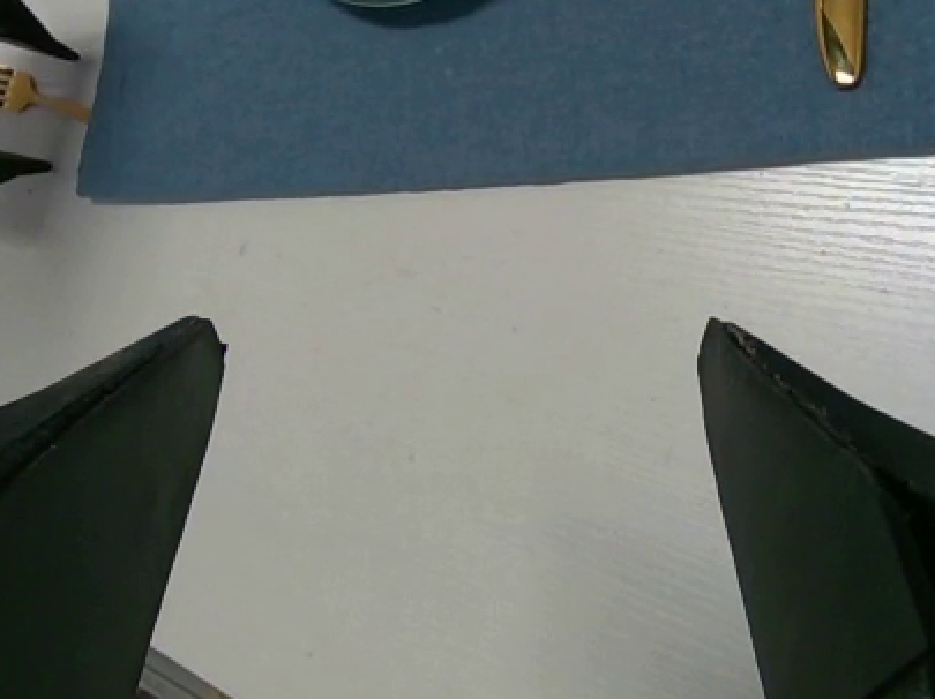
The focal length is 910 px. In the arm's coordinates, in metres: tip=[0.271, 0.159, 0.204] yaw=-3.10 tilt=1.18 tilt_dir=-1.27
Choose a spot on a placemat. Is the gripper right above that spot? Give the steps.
Placemat: pixel (638, 42)
Where the gripper would land: (778, 392)
Offset right in the image ≈ -0.043 m
Offset up in the image ≈ 0.135 m
Image right, in the arm's axes = (cos(yaw), sin(yaw)) = (cos(-3.10), sin(-3.10)) = (-0.999, -0.042)
Image up, in the arm's axes = (-sin(yaw), cos(yaw)) = (0.042, -0.999)
Move = offset right × image right + offset up × image up = -0.043 × (-0.999, -0.042) + 0.135 × (0.042, -0.999) = (0.049, -0.133) m
New position = tip + move = (0.271, 0.159) + (0.049, -0.133) = (0.320, 0.026) m
Distance to move = √(0.049² + (-0.133)²) = 0.142 m
Lined up (within 0.02 m)? 0.142 ≥ 0.02, so no
